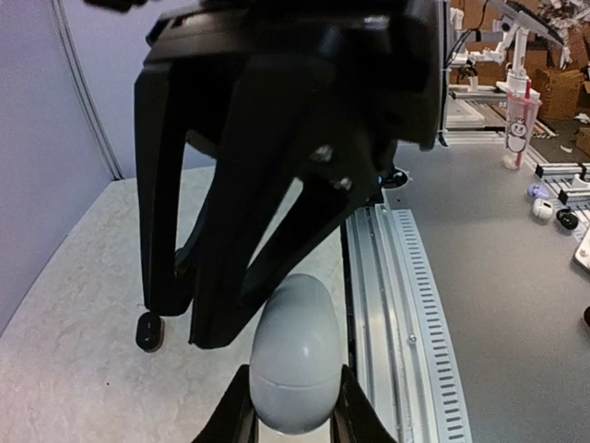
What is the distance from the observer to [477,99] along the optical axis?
1030mm

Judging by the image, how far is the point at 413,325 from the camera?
387 millimetres

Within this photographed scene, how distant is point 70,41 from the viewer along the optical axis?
674mm

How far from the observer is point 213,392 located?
35.2 centimetres

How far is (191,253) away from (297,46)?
0.08 metres

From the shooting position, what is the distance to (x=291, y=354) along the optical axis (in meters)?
0.07

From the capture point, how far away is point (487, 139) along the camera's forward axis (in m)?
0.77

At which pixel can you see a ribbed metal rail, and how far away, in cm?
(406, 305), 41.5 cm

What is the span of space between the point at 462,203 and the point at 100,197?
962mm

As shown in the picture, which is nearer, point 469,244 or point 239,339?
point 239,339

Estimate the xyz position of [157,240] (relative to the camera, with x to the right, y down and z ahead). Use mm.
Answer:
(-40, 7, 87)

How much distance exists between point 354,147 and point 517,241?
0.55 metres

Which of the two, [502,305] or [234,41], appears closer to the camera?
[234,41]

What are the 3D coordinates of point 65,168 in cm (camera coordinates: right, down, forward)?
(-64.6, -13.8, 72.6)

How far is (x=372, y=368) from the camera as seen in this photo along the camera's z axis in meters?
0.35

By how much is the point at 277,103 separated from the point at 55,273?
766 mm

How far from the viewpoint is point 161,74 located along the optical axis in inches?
3.08

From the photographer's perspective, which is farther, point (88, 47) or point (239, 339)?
point (88, 47)
